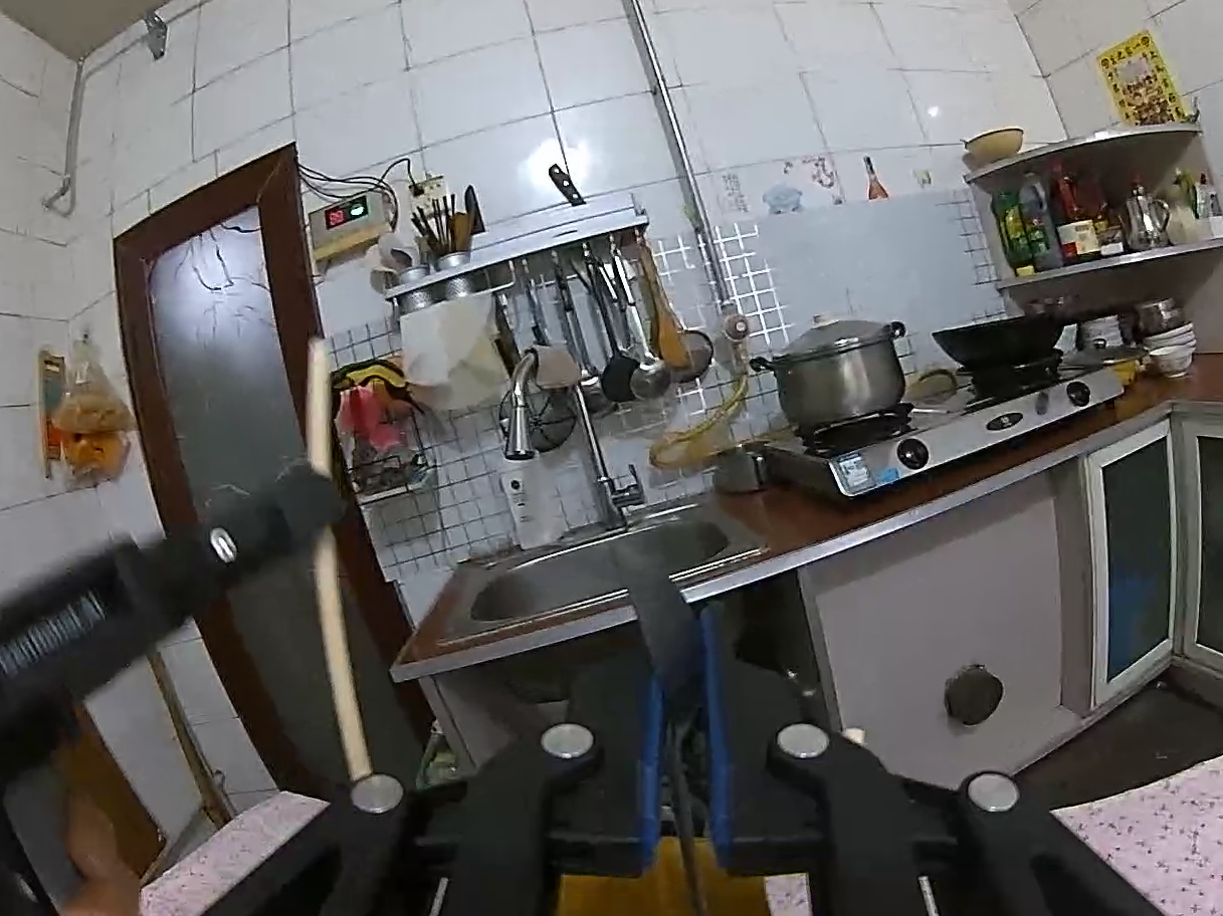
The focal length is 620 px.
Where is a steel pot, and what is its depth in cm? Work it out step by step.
Pixel: (841, 369)
Edges: (822, 322), (844, 420)
Size in pixels = √((844 − 822)² + (420 − 322)²) = 100 px
Physical size ≈ 18.1 cm
Distance from the camera = focal length × physical size ÷ size in pixels = 620 × 18.1 ÷ 100 = 112.2 cm
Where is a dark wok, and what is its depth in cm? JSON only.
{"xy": [1009, 341], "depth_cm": 112.8}
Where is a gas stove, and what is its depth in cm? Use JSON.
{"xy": [853, 459], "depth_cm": 95.3}
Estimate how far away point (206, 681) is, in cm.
126.4
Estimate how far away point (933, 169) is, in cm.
147.1
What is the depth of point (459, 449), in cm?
133.1
